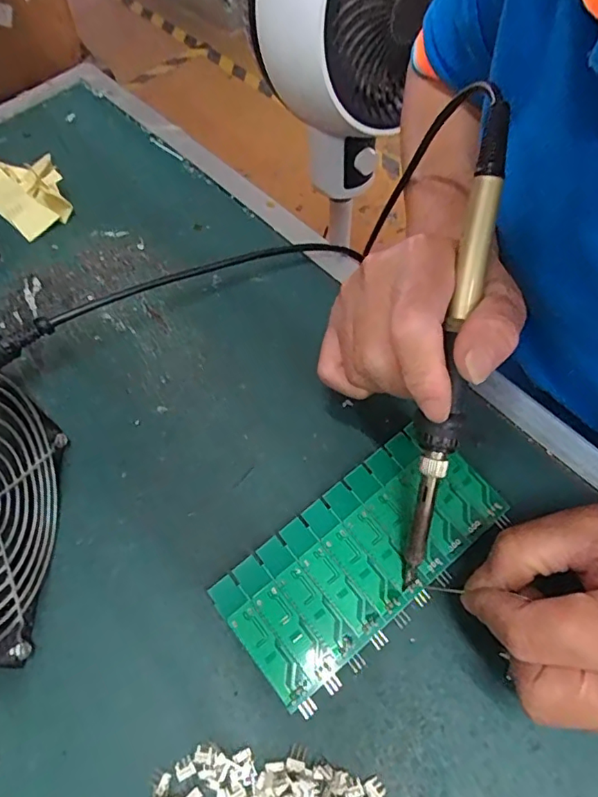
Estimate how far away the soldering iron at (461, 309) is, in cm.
23.3
